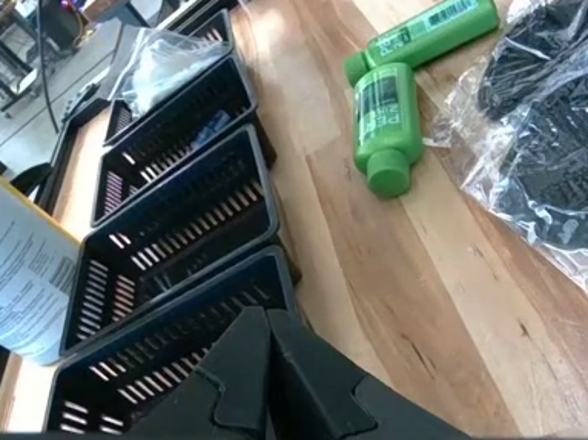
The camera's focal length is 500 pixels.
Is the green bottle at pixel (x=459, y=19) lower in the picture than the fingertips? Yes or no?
No
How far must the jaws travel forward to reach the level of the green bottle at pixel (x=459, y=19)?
Approx. 24.2 cm
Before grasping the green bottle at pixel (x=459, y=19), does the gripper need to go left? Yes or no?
No
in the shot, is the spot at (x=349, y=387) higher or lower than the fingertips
Lower
